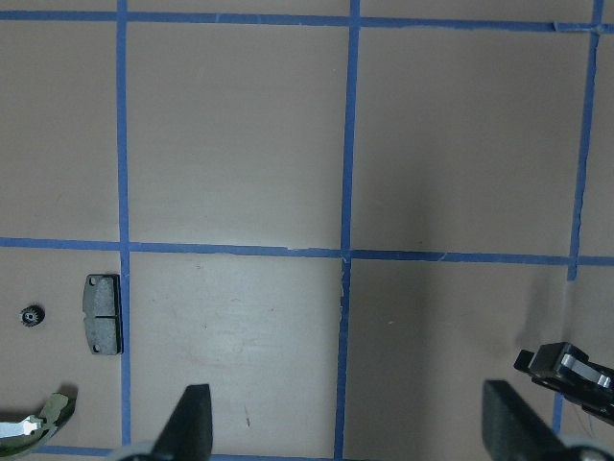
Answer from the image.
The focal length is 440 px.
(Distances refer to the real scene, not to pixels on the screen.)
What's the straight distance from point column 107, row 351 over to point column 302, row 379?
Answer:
21.6 cm
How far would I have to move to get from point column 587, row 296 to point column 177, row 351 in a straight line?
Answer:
45.2 cm
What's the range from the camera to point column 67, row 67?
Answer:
46.2 cm
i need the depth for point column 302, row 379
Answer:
49.3 cm
